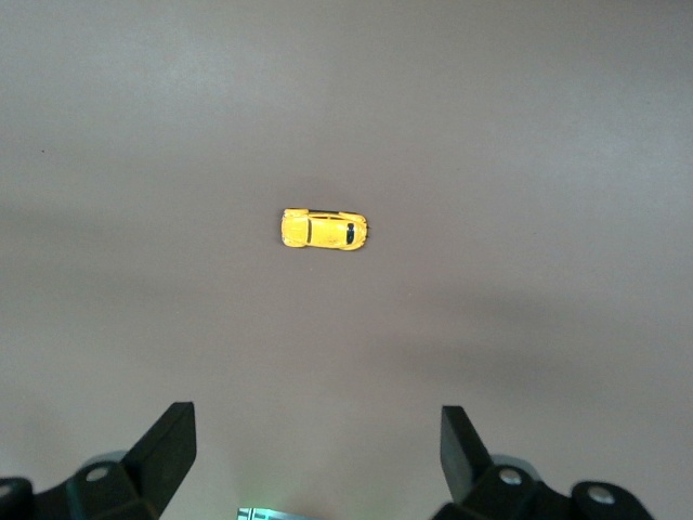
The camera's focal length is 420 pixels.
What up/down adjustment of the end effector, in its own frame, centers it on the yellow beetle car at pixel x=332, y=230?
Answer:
Shift 2 inches up.
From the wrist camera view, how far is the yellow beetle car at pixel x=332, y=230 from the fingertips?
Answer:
Something like 14 inches.
